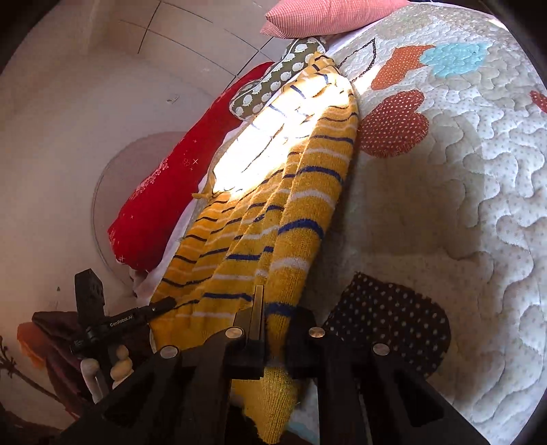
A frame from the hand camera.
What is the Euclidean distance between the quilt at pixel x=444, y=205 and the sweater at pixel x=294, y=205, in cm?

About 9.4 cm.

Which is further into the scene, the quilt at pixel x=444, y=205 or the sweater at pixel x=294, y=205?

The sweater is farther.

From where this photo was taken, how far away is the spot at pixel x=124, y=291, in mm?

Around 1213 mm.

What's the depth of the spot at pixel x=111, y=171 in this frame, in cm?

Approximately 126.4 cm.

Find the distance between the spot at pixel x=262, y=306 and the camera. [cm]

Its depth is about 10.2 cm.

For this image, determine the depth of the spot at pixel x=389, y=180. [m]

Estimated at 0.125 m.

